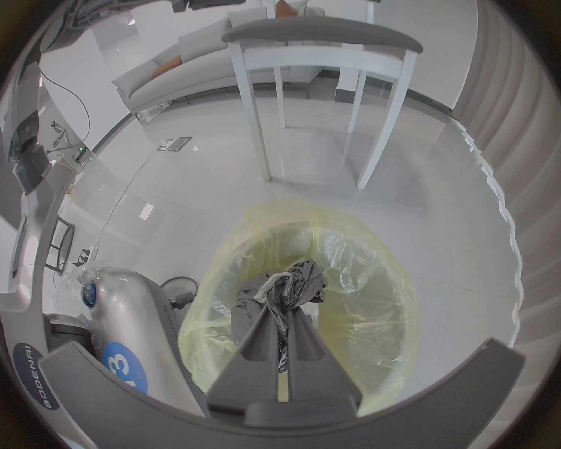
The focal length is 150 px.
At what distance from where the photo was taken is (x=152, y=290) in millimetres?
194

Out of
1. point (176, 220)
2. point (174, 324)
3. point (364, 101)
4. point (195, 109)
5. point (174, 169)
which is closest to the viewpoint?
point (174, 324)

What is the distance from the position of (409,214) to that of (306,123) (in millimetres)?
641

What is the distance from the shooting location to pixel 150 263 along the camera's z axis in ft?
1.376

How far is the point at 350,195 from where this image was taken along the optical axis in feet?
1.541

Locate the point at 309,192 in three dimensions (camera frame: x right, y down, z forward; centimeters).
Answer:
(9.4, -10.5, 49.0)

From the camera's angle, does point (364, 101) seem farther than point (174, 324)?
Yes

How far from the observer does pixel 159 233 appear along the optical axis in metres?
0.473

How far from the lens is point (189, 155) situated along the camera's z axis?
677 mm

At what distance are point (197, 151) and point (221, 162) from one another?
0.223 m

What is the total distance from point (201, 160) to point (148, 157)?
550mm

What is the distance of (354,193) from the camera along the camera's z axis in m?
0.470

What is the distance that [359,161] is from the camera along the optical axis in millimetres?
538

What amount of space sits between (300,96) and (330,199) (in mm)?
947

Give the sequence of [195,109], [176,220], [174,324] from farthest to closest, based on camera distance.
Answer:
[195,109] > [176,220] > [174,324]

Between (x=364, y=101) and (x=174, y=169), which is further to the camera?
(x=364, y=101)

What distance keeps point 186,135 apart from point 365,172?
104.9 centimetres

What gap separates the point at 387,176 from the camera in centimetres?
49.2

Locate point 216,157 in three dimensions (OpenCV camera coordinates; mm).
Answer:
(-299, -307, 635)

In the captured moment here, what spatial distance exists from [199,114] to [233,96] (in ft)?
1.178

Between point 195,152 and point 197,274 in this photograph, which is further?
point 195,152

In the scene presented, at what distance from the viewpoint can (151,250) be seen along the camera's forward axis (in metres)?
0.443

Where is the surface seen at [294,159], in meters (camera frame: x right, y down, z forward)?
(0.056, -0.259, 0.573)
